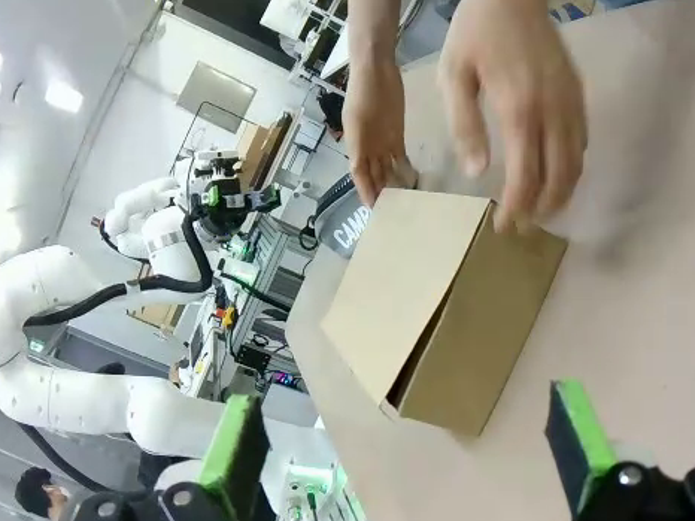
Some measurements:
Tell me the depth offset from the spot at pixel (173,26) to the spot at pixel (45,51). approx. -2.27m
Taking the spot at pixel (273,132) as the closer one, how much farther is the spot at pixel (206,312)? approx. 0.57m
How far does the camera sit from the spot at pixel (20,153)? approx. 3.57m
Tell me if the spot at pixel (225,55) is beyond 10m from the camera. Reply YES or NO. NO
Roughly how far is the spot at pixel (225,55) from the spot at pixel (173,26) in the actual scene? approx. 0.71m
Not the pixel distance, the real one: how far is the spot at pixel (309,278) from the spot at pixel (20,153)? approx. 3.59m
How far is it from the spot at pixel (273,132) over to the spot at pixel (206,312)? approx. 1.11m
